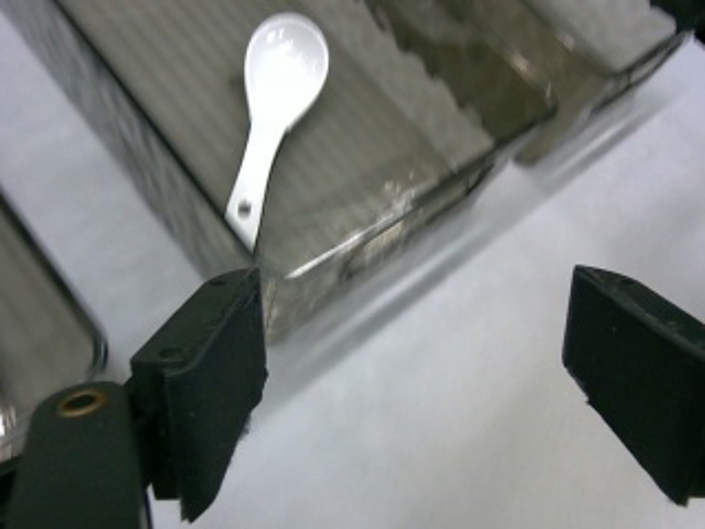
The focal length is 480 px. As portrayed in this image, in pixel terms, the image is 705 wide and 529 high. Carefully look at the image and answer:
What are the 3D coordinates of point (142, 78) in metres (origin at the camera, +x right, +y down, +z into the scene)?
(-0.107, -0.095, 0.249)

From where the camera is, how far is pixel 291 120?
246 millimetres

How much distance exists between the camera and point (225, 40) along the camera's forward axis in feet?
0.90

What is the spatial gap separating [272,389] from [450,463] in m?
0.08

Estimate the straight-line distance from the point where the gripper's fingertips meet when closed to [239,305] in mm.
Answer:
45

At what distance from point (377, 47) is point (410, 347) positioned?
6.64 inches

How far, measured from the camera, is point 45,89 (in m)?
0.23

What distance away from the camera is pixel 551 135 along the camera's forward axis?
0.868ft

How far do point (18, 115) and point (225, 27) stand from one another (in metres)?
0.12

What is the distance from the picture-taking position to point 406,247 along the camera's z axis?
237 millimetres

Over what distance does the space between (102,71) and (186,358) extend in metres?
0.13

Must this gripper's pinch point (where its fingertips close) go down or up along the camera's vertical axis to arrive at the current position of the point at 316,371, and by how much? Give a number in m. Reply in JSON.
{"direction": "down", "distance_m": 0.039}

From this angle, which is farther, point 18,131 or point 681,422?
point 18,131

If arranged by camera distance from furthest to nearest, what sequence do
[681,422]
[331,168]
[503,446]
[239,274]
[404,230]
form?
[331,168], [503,446], [404,230], [239,274], [681,422]

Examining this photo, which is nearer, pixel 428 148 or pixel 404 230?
pixel 404 230

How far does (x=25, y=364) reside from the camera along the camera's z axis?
18.3 centimetres

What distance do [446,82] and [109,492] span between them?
0.24m

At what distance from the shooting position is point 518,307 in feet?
0.80

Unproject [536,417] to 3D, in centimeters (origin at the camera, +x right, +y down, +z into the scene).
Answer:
(8.7, 7.3, 22.1)

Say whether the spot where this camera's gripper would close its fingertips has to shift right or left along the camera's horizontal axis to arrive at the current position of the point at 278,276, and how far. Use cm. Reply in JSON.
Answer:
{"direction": "left", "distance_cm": 3.7}

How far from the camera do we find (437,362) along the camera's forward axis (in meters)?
0.22

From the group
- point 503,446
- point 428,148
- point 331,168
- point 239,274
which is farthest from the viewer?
point 428,148

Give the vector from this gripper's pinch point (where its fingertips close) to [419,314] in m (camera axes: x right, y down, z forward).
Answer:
(0.017, 0.016, 0.118)

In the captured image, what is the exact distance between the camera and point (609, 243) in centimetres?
27.9

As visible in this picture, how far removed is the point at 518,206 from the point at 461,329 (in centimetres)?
9.0

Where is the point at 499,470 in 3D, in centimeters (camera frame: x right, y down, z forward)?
(6.5, 9.1, 20.7)

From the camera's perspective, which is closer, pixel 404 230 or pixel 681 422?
pixel 681 422
